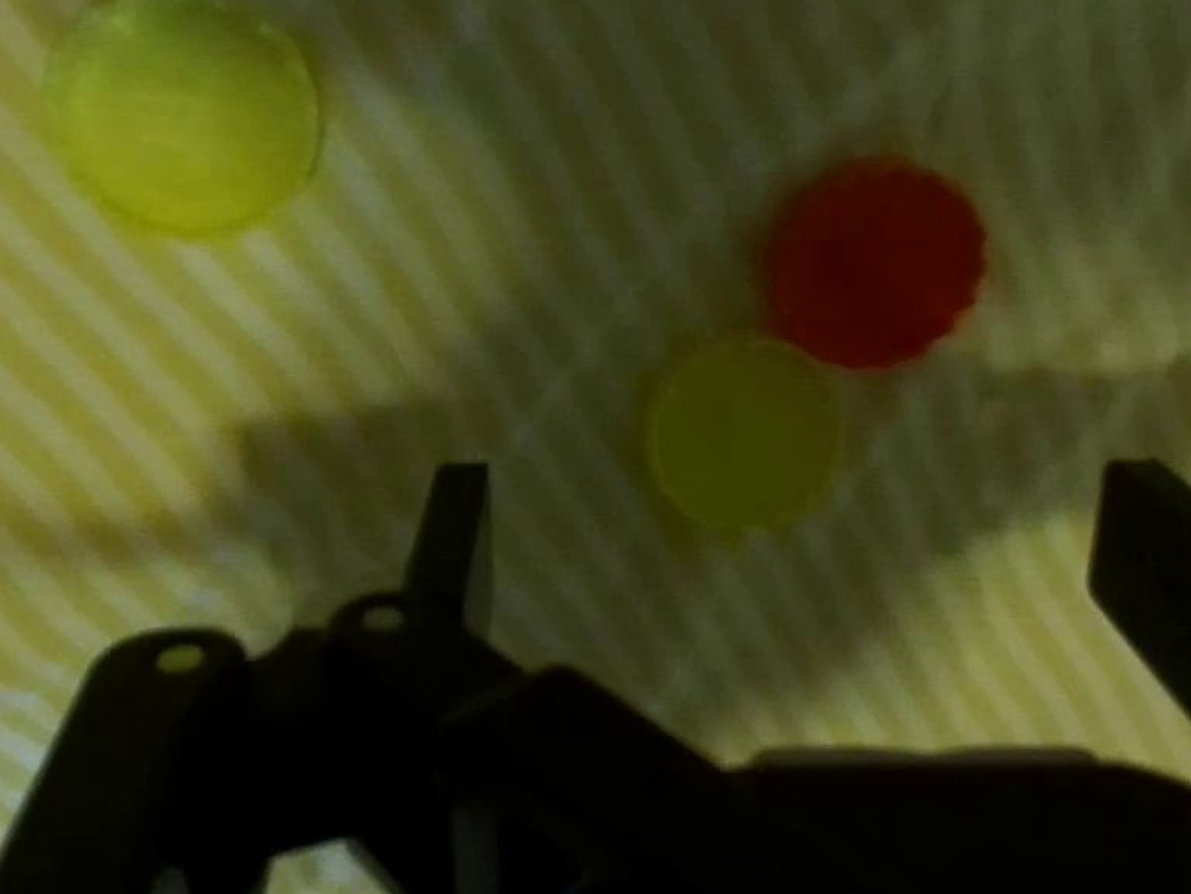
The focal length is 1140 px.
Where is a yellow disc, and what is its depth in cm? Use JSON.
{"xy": [742, 434], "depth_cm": 17.2}
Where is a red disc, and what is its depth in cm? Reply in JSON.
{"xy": [882, 262], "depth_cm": 16.1}
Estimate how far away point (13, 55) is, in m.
0.14
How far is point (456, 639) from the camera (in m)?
0.11
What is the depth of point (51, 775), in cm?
9.2
